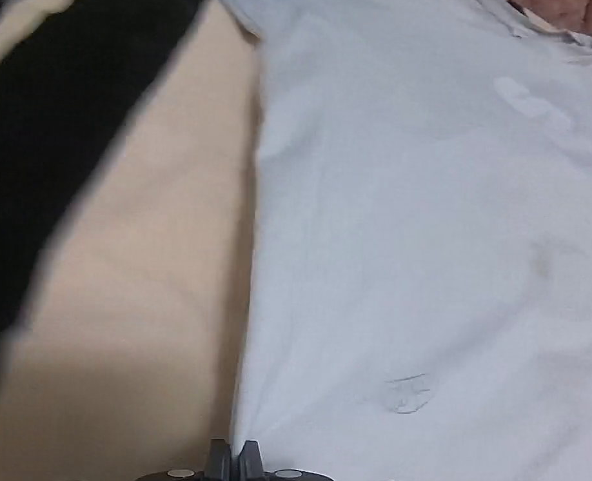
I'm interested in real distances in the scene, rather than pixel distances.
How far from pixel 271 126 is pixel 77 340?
0.16 metres

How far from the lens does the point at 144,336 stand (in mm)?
179

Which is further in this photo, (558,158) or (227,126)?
(558,158)

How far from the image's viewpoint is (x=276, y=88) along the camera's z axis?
0.964ft

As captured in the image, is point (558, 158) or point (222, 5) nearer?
point (222, 5)

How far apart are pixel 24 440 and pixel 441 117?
343mm

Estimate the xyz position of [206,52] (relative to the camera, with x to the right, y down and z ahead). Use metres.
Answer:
(-0.053, -0.123, 0.289)

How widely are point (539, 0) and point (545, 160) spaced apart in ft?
2.88

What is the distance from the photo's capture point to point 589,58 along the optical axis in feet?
1.85

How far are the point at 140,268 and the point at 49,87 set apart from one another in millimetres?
122

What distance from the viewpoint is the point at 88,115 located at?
22.3 centimetres

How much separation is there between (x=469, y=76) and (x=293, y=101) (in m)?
0.22

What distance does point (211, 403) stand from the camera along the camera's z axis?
6.99 inches

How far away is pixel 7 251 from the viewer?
6.84 inches

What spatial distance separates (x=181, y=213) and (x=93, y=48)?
0.417 feet

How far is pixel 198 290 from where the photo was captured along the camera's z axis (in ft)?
0.65

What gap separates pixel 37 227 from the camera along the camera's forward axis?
0.18 metres

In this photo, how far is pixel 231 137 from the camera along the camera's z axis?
0.26m

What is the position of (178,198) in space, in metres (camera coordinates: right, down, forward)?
(-0.054, -0.021, 0.219)

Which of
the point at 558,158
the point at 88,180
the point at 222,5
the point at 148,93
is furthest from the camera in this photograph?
the point at 558,158

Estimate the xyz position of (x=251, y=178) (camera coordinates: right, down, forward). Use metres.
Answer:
(-0.022, -0.032, 0.245)

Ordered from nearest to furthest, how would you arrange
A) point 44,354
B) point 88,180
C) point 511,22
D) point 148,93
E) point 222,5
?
point 44,354 → point 88,180 → point 148,93 → point 222,5 → point 511,22

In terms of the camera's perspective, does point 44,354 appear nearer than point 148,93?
Yes
